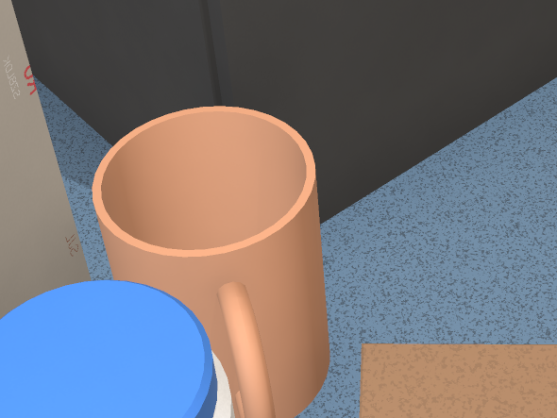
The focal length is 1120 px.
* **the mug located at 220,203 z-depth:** 17 inches
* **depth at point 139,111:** 19 inches
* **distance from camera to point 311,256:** 15 inches
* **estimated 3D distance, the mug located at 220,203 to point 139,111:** 3 inches
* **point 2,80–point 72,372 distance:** 3 inches
